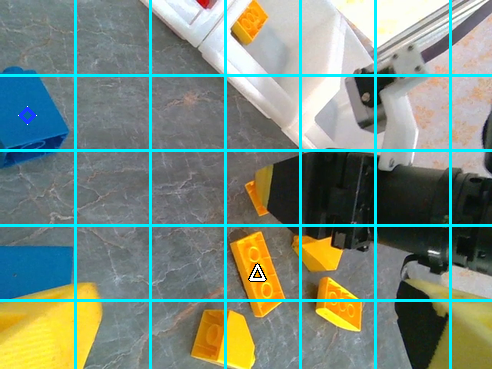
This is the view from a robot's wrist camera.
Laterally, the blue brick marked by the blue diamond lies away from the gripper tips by 113 mm left.
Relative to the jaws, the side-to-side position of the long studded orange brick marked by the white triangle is 10 mm right.
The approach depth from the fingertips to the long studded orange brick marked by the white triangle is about 132 mm.
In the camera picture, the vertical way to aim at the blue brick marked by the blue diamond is up.
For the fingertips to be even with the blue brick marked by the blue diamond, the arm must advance 84 mm.
